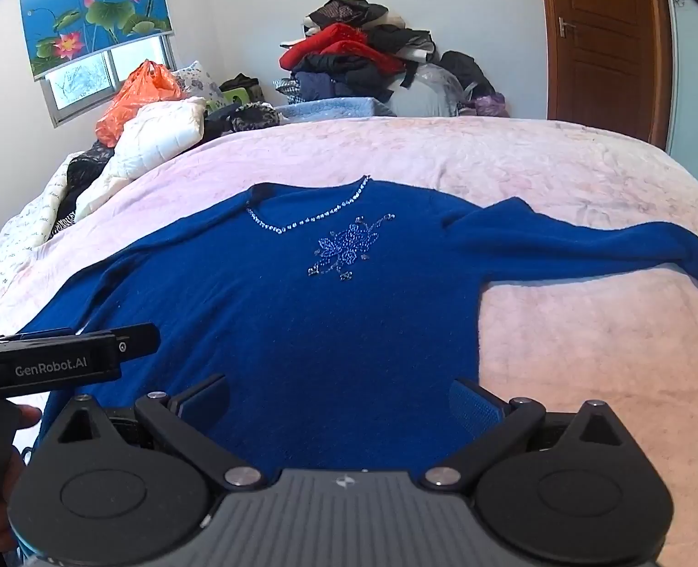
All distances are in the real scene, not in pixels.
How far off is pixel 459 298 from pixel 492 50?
2356 mm

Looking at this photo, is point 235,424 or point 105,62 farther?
point 105,62

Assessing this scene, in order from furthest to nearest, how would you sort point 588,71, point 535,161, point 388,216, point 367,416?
point 588,71 > point 535,161 > point 388,216 > point 367,416

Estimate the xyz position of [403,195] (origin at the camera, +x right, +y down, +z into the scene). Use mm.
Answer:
(67, -108, 406)

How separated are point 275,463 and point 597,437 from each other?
172mm

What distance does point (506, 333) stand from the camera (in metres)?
0.232

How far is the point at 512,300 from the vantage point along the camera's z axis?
0.256 meters

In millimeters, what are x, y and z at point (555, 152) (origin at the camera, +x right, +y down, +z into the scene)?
(365, -235, 490)

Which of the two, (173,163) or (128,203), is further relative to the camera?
(173,163)

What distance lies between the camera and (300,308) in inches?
11.14

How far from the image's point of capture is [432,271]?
29.2cm

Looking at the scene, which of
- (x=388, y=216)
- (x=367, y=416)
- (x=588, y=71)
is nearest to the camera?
(x=367, y=416)

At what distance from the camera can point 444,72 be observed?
166.4 cm

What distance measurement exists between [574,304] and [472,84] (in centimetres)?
204.0

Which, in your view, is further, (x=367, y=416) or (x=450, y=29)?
(x=450, y=29)

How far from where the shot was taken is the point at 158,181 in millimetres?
659

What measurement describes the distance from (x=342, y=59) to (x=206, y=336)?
1786mm

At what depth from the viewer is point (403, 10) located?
1774mm

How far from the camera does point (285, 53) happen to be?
1793mm

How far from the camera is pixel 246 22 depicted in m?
2.172

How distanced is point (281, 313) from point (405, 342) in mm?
108

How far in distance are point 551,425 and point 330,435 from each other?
0.146 metres

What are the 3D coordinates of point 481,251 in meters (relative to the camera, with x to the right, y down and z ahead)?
(0.122, -0.030, 0.297)
